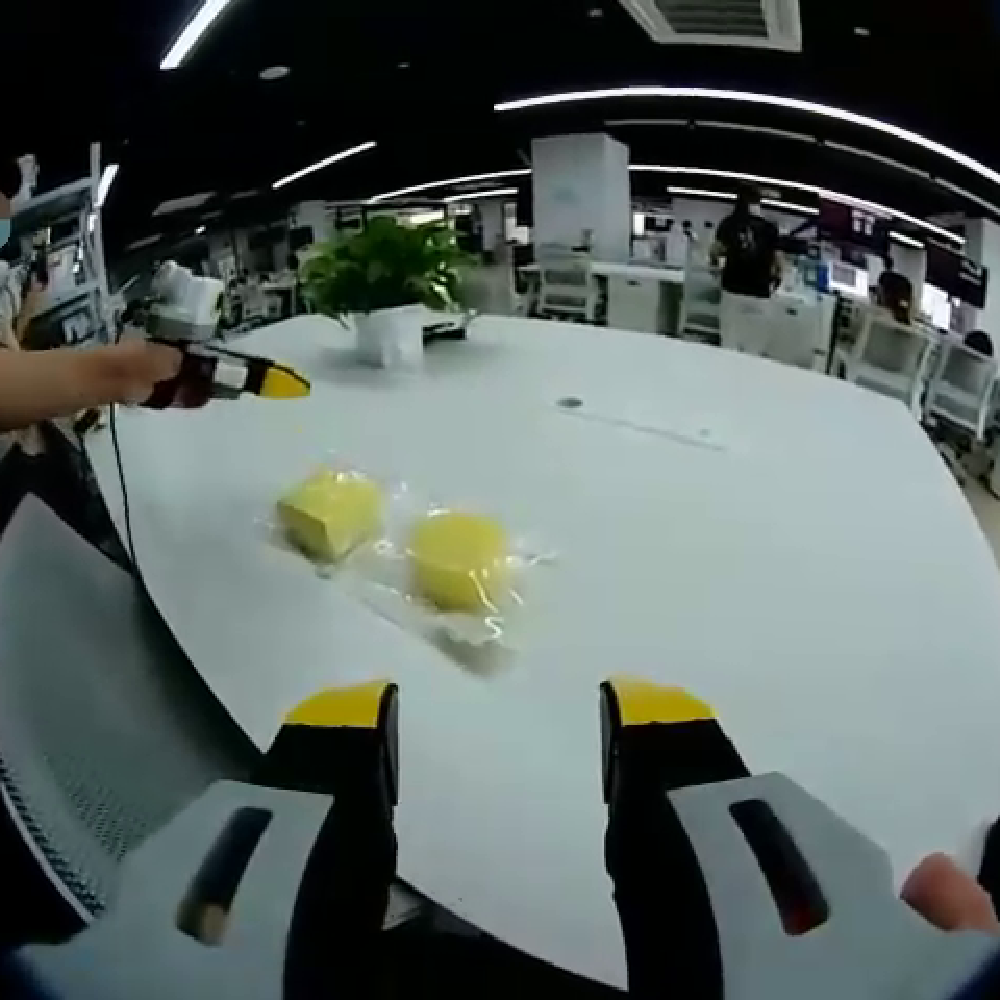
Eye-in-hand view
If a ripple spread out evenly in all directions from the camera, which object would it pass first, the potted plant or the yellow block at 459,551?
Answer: The yellow block
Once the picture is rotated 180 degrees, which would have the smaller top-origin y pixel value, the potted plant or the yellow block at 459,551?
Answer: The yellow block
